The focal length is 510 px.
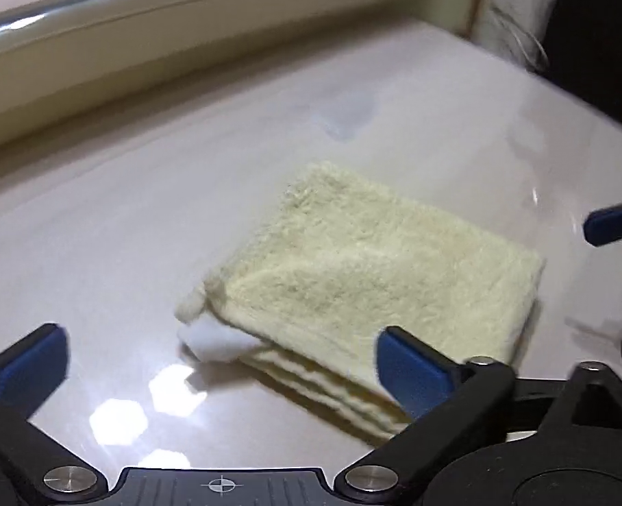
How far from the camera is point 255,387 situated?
0.216 metres

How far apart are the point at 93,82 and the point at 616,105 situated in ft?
2.770

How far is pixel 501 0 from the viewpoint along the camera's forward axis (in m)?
0.892

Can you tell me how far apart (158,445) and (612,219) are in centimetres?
22.6

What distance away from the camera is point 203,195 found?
11.57 inches

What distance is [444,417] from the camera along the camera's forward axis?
8.0cm

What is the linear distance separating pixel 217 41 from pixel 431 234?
0.238 m

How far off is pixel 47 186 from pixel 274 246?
0.471 feet

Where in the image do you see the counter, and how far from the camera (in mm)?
(13, 248), 240 mm

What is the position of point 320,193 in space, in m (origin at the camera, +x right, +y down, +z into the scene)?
(0.006, -0.033, 0.286)

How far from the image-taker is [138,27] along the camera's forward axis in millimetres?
315

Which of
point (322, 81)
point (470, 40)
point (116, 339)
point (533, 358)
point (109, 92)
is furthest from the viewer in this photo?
point (470, 40)

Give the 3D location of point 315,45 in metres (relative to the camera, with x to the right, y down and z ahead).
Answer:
(0.009, -0.195, 0.462)

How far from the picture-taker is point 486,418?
0.266 feet

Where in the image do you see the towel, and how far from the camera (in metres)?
[364, 274], 0.246 metres

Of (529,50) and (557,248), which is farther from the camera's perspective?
(529,50)

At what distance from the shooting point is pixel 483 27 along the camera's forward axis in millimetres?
835

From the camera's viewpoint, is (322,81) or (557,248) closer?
(557,248)

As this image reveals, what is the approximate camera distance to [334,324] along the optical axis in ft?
0.752
